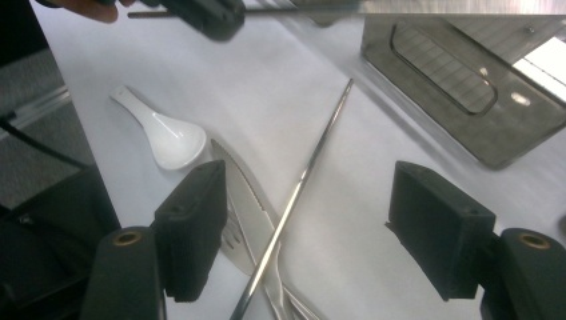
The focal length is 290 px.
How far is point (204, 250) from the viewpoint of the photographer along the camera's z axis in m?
0.078

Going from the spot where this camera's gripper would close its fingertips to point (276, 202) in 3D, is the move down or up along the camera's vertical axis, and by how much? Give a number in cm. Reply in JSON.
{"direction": "down", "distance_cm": 2.4}

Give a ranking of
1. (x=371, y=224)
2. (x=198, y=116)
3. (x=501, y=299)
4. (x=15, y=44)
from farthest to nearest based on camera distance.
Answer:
(x=15, y=44) > (x=198, y=116) > (x=371, y=224) > (x=501, y=299)

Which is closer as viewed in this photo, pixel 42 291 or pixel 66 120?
pixel 42 291

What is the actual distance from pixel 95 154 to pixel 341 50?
0.236 meters

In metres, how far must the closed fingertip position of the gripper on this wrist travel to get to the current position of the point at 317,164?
0.112

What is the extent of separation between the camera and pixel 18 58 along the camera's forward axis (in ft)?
3.522

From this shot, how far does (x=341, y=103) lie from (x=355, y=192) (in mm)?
78

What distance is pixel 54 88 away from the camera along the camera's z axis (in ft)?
3.693

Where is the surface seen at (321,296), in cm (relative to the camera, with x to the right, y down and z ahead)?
(2.4, 8.7, 18.4)

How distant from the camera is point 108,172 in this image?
238mm

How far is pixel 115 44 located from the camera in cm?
30.2

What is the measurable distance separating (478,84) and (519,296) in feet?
0.515

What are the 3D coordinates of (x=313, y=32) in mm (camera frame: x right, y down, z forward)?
(30, -124, 282)

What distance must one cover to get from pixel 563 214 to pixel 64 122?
1.322 meters

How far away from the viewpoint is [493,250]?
0.221 feet

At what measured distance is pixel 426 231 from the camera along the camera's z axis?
81 millimetres

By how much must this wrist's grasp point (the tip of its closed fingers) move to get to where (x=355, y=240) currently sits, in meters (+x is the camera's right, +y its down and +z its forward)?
(0.041, 0.048, 0.084)

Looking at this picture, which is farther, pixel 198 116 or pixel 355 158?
pixel 198 116

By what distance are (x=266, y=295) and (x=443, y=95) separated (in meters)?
0.182

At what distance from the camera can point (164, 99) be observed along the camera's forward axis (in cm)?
26.5

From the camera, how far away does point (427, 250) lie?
0.264 ft

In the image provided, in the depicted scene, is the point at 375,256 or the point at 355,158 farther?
the point at 355,158

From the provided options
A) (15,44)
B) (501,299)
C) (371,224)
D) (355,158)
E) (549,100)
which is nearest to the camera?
(501,299)

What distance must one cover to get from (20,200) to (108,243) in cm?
120.0

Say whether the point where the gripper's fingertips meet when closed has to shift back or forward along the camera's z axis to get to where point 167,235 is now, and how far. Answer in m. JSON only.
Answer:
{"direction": "back", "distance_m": 0.045}

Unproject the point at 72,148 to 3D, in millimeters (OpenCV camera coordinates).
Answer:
(-731, -39, 1003)
